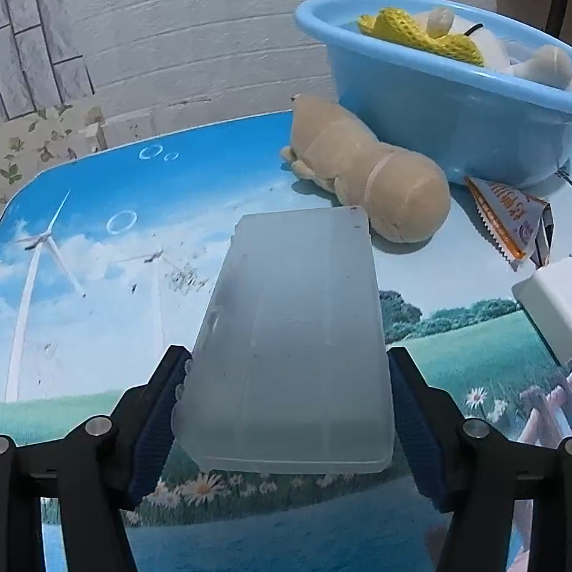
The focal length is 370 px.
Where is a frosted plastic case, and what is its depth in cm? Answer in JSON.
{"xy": [292, 343], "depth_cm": 10.7}
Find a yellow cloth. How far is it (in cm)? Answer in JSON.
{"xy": [421, 32], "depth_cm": 14.0}
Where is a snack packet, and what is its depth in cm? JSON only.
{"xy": [509, 215], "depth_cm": 17.5}
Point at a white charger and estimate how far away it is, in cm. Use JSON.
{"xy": [563, 308], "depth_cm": 13.3}
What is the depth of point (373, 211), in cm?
17.3
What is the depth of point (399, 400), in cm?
9.0
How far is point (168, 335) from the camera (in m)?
0.16
